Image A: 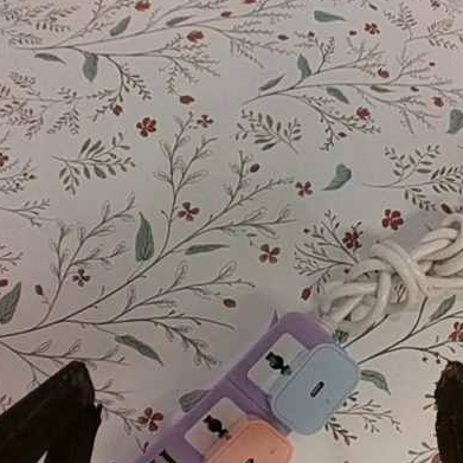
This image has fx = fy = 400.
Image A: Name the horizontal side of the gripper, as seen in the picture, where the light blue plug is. right
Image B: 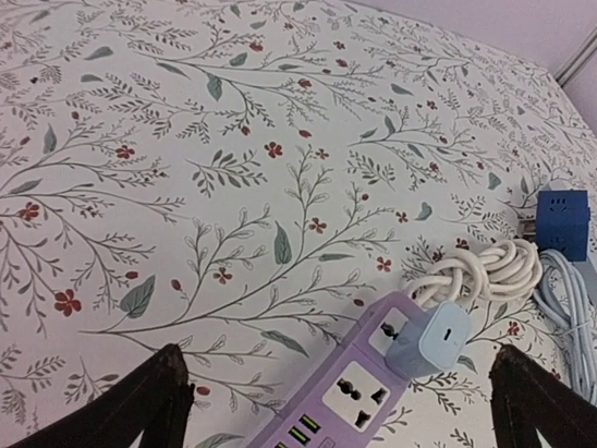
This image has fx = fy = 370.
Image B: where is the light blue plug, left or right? right
